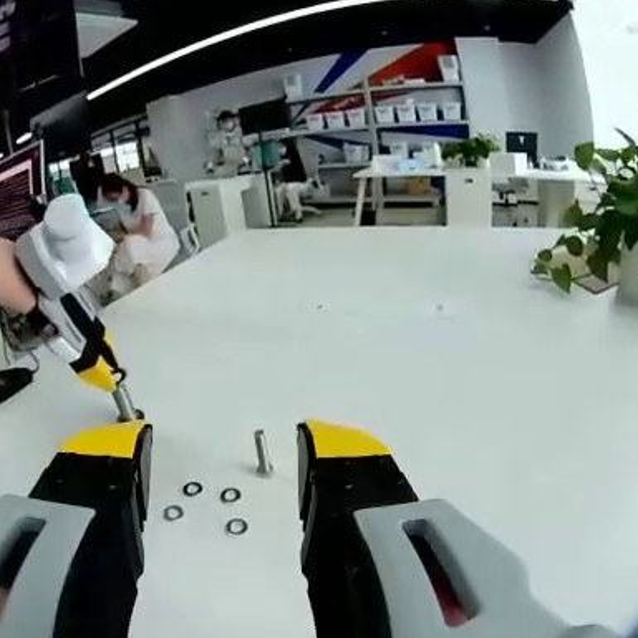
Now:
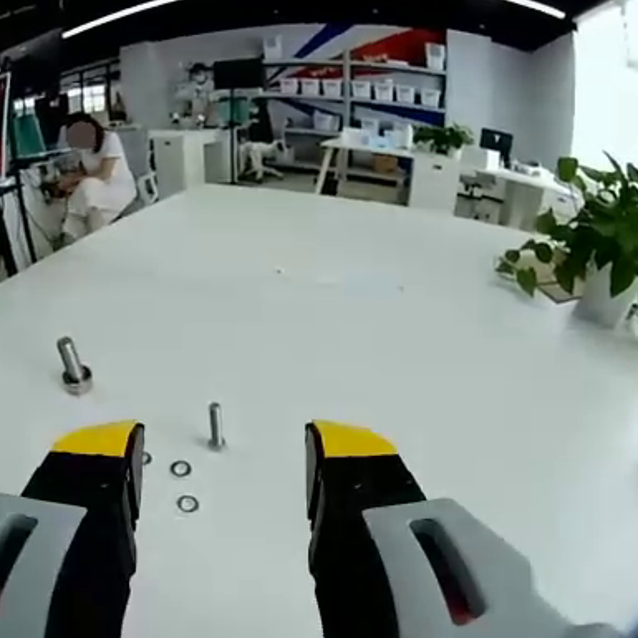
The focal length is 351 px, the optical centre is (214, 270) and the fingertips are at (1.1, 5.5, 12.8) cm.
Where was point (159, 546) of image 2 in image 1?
[207, 566]
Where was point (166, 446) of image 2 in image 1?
[216, 475]
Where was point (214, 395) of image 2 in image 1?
[258, 422]
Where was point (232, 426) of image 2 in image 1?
[279, 453]
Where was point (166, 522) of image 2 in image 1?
[214, 543]
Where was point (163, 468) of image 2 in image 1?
[213, 494]
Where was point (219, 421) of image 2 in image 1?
[265, 448]
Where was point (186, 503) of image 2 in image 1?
[235, 526]
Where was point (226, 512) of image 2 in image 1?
[271, 535]
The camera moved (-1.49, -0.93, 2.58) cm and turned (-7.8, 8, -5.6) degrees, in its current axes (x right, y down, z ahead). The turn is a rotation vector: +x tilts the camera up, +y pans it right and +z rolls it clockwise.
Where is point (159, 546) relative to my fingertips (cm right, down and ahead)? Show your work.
Same point in image 1: (207, 566)
Lens distortion: too large to triangulate
Depth by eye ≈ 21.5 cm
Right of the camera ≈ -4.4 cm
Down from the camera ≈ 22.3 cm
From the fingertips = (right, down, depth) − fingertips = (-4.4, 22.3, 21.5) − (1.1, 5.5, 12.8) = (-5.5, 16.8, 8.7) cm
Is that point where the fingertips would close? no
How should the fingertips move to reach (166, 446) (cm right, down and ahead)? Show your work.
Same point in image 1: (216, 475)
Lens distortion: too large to triangulate
Depth by eye ≈ 31.2 cm
Right of the camera ≈ -4.7 cm
Down from the camera ≈ 17.4 cm
From the fingertips = (right, down, depth) − fingertips = (-4.7, 17.4, 31.2) − (1.1, 5.5, 12.8) = (-5.8, 11.9, 18.4) cm
Is that point where the fingertips would close? no
